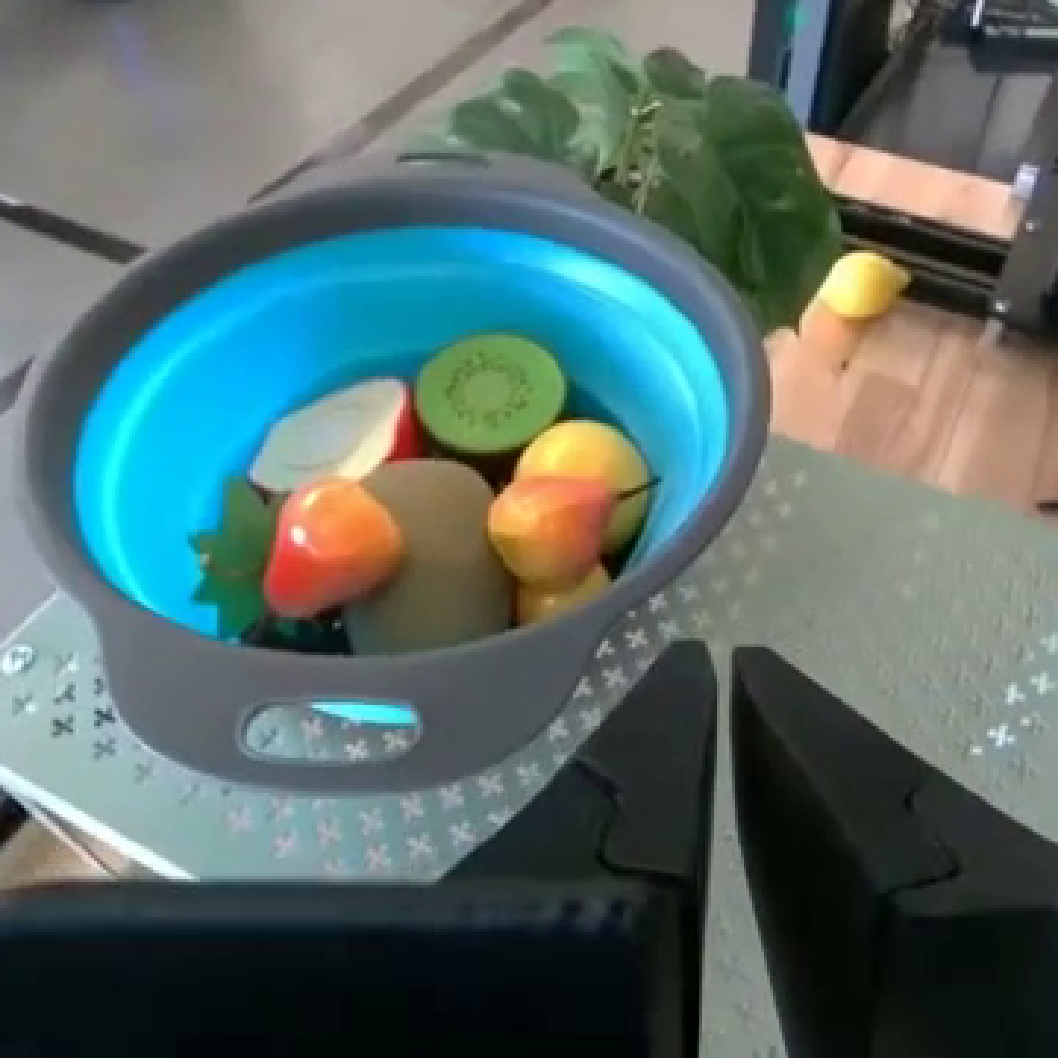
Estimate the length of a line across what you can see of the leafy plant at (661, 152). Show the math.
True size ≈ 15.9 cm
Edge pixels: (507, 70), (836, 246)
Apparent size = √((836 − 507)² + (246 − 70)²) = 373 px
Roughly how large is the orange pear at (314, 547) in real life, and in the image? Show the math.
True size ≈ 3.2 cm
Edge pixels: (265, 567), (391, 517)
Apparent size = √((391 − 265)² + (567 − 517)²) = 136 px
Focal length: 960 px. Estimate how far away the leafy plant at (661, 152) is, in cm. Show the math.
Depth = focal length × true size / apparent size = 960 × 15.9 / 373 = 40.9 cm
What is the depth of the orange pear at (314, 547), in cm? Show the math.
Depth = focal length × true size / apparent size = 960 × 3.2 / 136 = 22.6 cm
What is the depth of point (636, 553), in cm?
28.0
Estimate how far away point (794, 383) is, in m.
0.606
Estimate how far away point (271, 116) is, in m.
2.543
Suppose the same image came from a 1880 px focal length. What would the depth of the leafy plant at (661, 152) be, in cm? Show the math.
Depth = focal length × true size / apparent size = 1880 × 15.9 / 373 = 80.1 cm
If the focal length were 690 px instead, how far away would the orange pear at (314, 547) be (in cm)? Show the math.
Depth = focal length × true size / apparent size = 690 × 3.2 / 136 = 16.2 cm
